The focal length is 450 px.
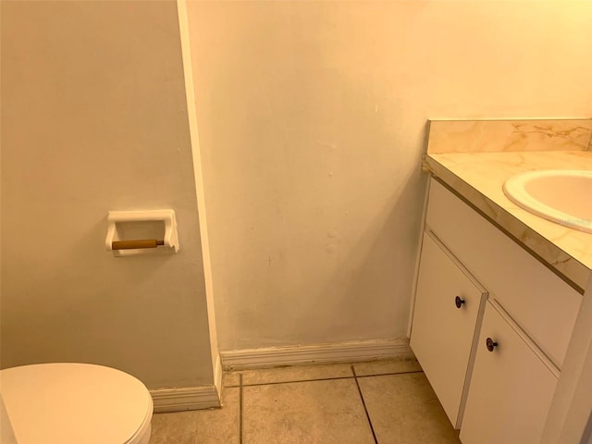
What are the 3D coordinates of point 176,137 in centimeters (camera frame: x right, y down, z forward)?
(-32, -23, 120)

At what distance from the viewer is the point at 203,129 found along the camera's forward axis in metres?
1.37

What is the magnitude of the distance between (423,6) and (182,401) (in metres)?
1.51

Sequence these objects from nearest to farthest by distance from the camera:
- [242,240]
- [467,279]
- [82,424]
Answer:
1. [82,424]
2. [467,279]
3. [242,240]

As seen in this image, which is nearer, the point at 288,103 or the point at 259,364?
the point at 288,103

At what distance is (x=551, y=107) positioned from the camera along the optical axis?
4.72 feet

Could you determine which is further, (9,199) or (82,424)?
(9,199)

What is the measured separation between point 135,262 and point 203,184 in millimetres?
321

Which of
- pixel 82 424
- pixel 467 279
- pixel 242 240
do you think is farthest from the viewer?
pixel 242 240

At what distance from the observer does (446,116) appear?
1426 millimetres

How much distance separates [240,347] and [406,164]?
36.8 inches

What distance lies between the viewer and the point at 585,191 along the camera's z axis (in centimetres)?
122

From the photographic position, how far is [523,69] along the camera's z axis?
138 cm

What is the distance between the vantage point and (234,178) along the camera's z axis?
4.74 ft

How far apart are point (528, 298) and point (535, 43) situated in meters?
0.83

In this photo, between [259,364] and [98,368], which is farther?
[259,364]

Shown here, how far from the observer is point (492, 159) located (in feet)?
4.58

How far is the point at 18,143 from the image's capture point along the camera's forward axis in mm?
1170

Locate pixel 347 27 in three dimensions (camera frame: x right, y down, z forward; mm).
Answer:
(149, -565, 1293)

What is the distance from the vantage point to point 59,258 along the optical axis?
132 centimetres

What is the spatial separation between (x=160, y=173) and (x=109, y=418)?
0.63m

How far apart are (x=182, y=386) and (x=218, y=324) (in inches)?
9.8

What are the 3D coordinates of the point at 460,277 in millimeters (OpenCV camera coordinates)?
(468, 160, 1270)
